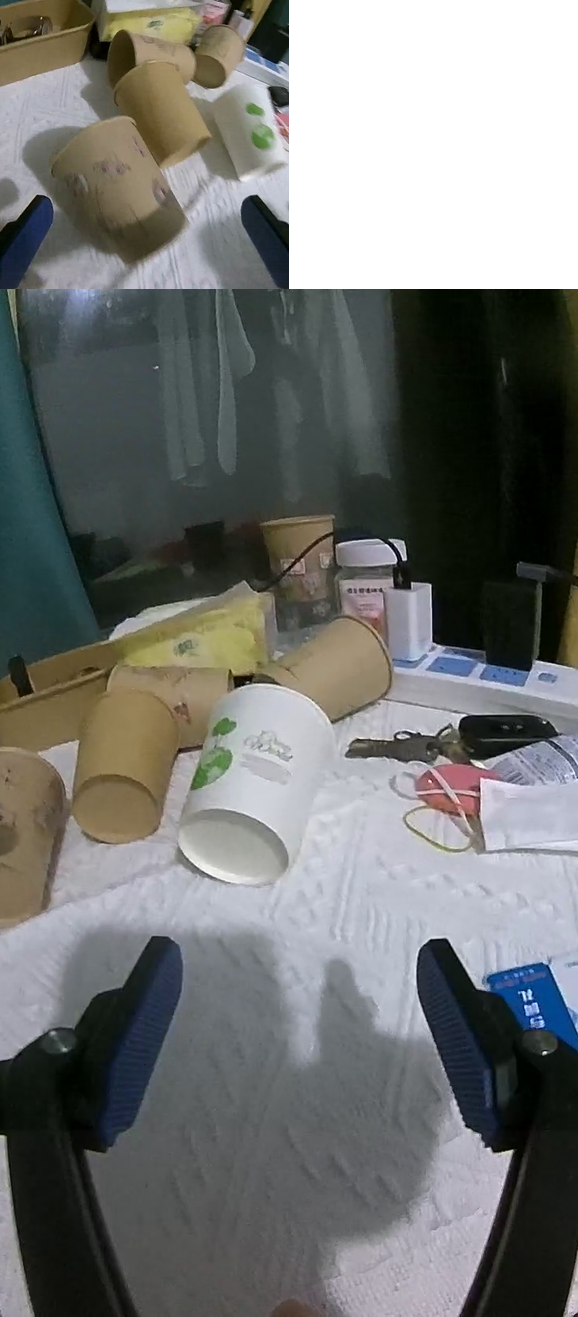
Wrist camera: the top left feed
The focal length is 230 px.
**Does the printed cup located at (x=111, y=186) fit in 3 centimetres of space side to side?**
nope

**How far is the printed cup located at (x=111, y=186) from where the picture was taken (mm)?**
123

